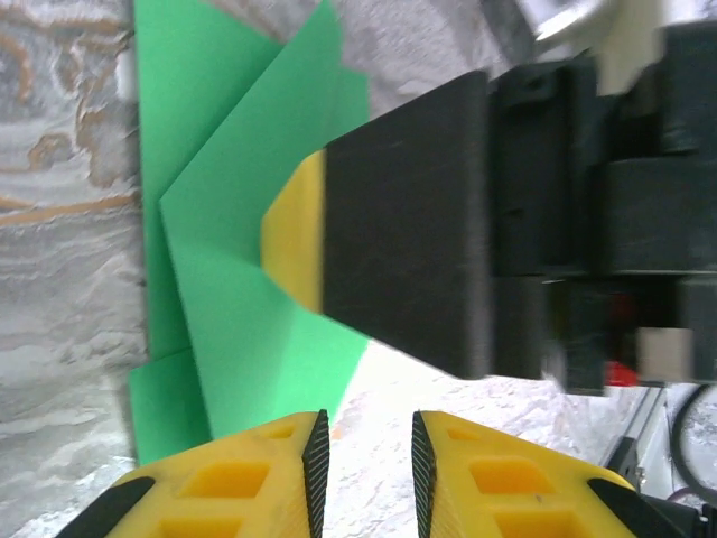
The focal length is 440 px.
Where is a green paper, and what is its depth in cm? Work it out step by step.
Position in the image: (165, 395)
Endpoints: (133, 414), (202, 399)
Size in pixels = √((202 - 133)² + (414 - 399)²) = 71 px
Actual size ≈ 1.8 cm
Distance from the camera = focal length · actual size / size in pixels = 440 · 1.8 / 71 = 11.2 cm
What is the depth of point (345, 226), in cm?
9.2
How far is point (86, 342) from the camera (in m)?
0.102
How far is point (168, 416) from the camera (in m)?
0.116
